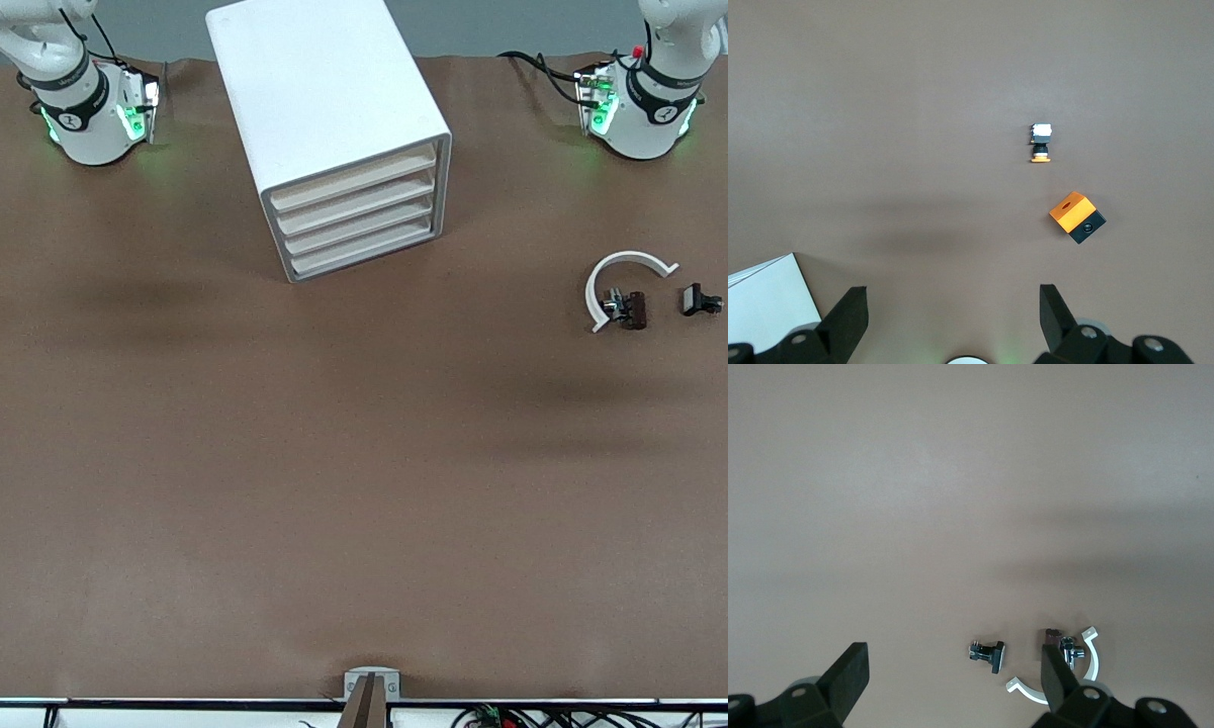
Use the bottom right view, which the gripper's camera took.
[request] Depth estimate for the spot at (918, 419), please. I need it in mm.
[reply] approximately 502 millimetres
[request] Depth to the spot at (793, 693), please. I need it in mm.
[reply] approximately 103 millimetres
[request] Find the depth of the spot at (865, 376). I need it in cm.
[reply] approximately 49.8 centimetres
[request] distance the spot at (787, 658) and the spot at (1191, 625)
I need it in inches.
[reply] approximately 31.0 inches
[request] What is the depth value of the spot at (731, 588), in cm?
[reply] approximately 59.2 centimetres
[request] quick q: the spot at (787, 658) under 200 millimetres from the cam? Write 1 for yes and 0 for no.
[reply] 0
